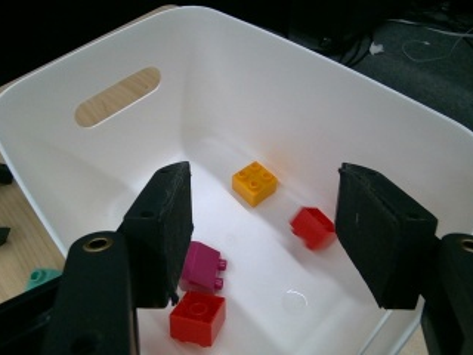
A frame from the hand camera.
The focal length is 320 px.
<question>In this wrist-camera shot, is the white bin at [383, 95] to the right or the left of the red brick at [311, 227]?</question>
<answer>right</answer>
<question>Given a 3 in finger opening, is the red brick at [311, 227] too wide? Reply YES or NO.</question>
<answer>NO</answer>
<question>In the image, going from the red brick at [311, 227] to the white bin at [383, 95], is the direction up or down?</question>
<answer>up</answer>
<question>If someone dragged the red brick at [311, 227] to the white bin at [383, 95], would that drag bring the object closer to the camera or farther from it?</question>
<answer>closer</answer>
